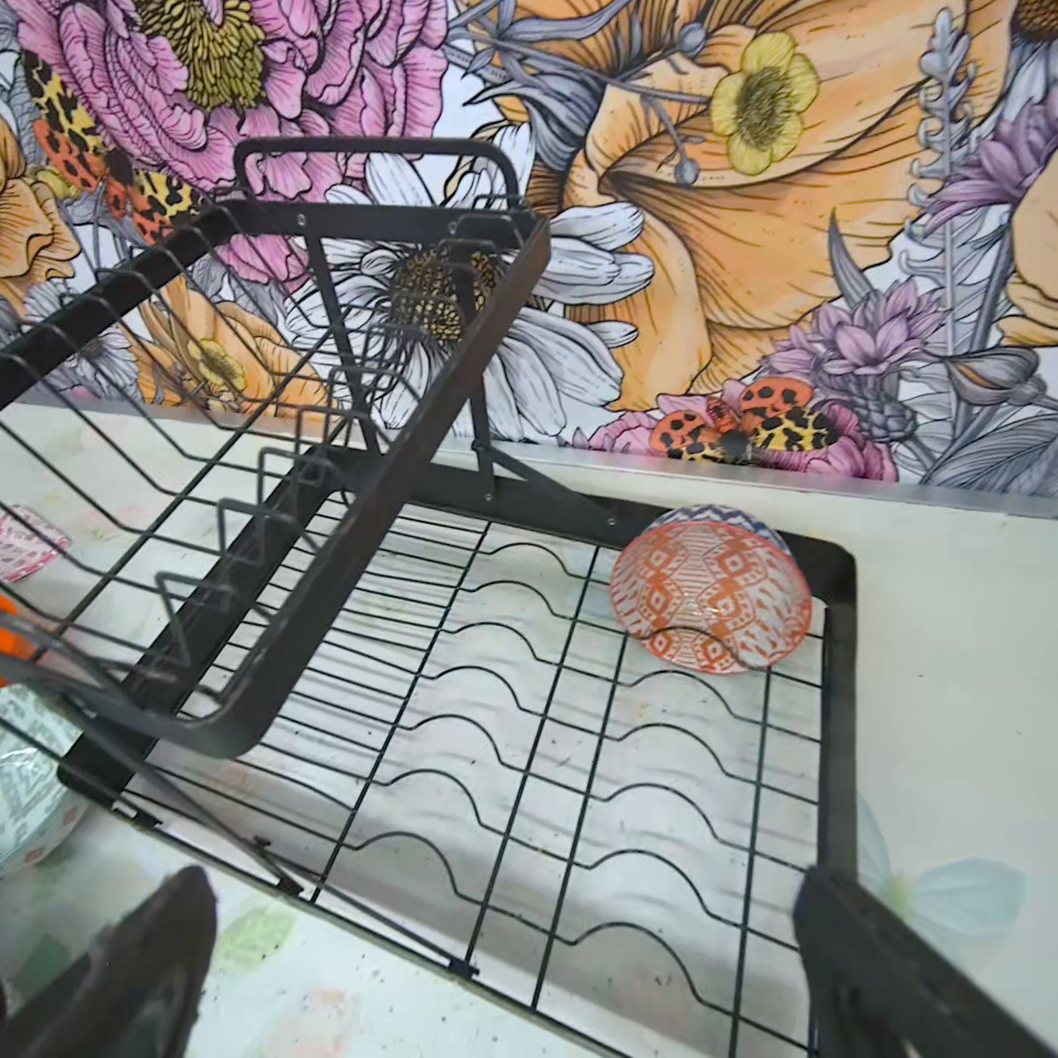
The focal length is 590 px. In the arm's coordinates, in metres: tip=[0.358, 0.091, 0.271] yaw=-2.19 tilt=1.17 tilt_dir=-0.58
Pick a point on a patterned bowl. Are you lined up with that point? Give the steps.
Patterned bowl: at (708, 582)
Spot straight below the gripper: (554, 1031)
Error right in the image ≈ 0.106 m
Error up in the image ≈ 0.192 m
Image right, in the arm's axes = (cos(yaw), sin(yaw)) = (cos(-2.19), sin(-2.19)) = (-0.580, -0.814)
Image up, in the arm's axes = (-sin(yaw), cos(yaw)) = (0.814, -0.580)
Move = error right × image right + error up × image up = 0.106 × (-0.580, -0.814) + 0.192 × (0.814, -0.580) = (0.095, -0.198) m
New position = tip + move = (0.358, 0.091) + (0.095, -0.198) = (0.453, -0.107) m
Length of the move = √(0.095² + (-0.198)²) = 0.220 m
Lined up (within 0.02 m)? 0.220 ≥ 0.02, so no
